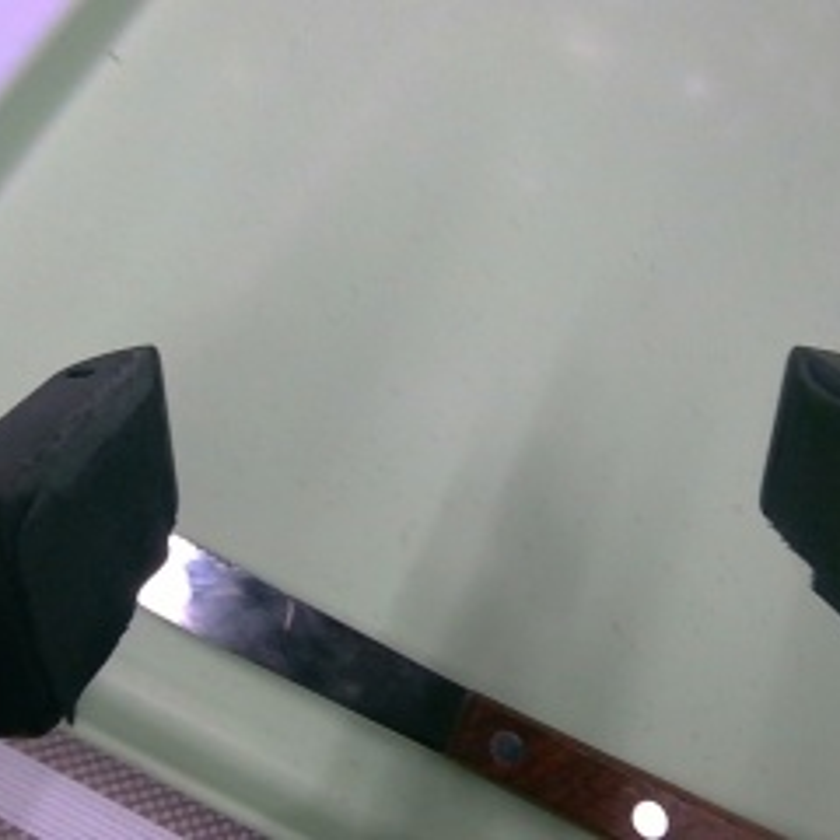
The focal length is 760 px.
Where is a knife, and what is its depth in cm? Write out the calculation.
Location: (204, 593)
Edge pixels: (439, 750), (469, 690)
Apparent span = sqrt((469 - 439)**2 + (750 - 690)**2) = 67 px
True span ~ 1.3 cm
Depth = focal length * true span / apparent span = 760 * 1.3 / 67 = 14.7 cm
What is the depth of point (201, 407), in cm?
17.2
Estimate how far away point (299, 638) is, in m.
0.155
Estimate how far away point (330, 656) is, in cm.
15.4
